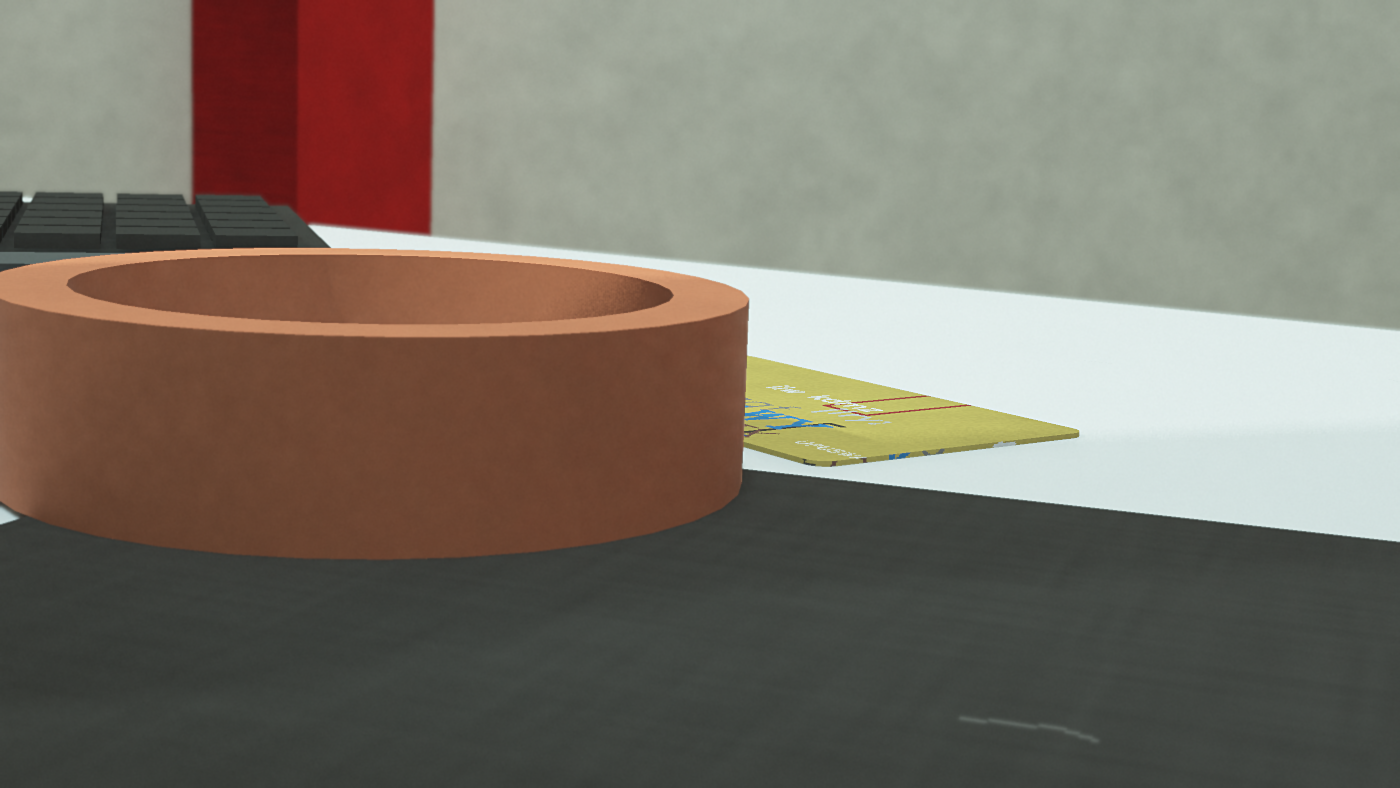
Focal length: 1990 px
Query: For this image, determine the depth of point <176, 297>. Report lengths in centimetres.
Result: 27.6
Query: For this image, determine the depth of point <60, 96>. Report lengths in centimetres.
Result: 224.1
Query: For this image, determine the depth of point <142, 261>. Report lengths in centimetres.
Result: 27.1
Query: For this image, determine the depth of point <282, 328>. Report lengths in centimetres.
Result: 21.2
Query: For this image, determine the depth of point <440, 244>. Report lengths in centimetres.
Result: 57.3
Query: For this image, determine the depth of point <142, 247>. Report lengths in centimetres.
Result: 39.2
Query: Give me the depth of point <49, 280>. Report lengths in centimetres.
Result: 24.6
